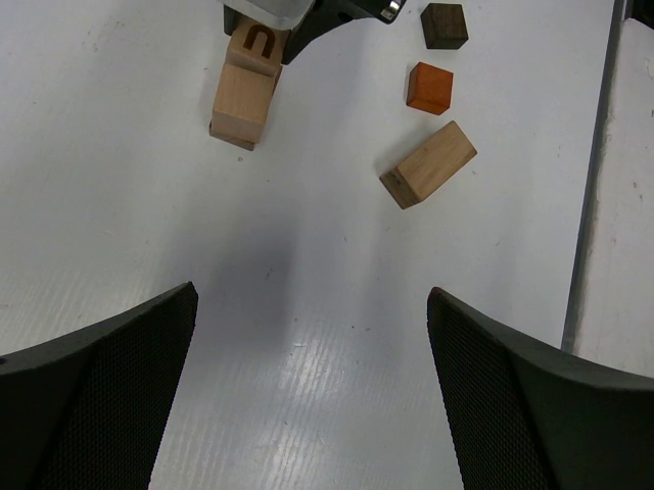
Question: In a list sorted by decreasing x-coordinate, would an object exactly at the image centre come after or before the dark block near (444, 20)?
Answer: After

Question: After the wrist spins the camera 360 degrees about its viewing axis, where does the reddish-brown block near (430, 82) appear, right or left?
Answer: Right

